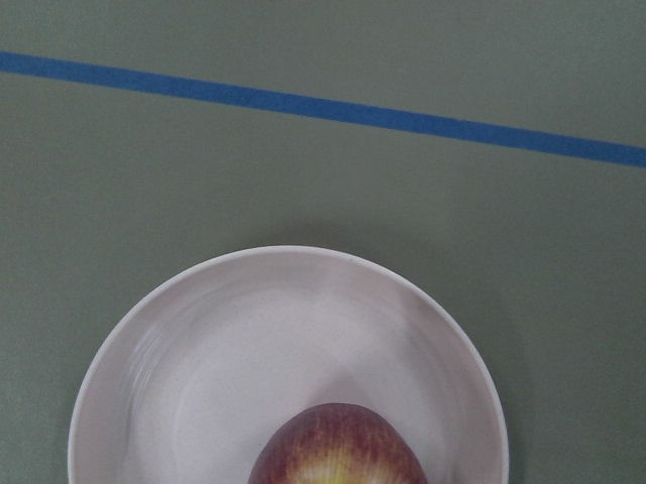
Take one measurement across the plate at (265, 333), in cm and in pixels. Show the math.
Actual size ≈ 17.8 cm
Opposite edges: (91, 365), (485, 365)
Size in pixels = 485 - 91 = 394 px
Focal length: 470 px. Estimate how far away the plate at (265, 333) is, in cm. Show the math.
Distance from the camera = focal length × actual size / size in pixels = 470 × 17.8 / 394 = 21.2 cm
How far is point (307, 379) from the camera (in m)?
0.234
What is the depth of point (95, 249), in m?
0.238
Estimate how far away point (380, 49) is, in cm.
23.6
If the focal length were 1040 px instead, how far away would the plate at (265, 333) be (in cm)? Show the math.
Distance from the camera = focal length × actual size / size in pixels = 1040 × 17.8 / 394 = 47.0 cm
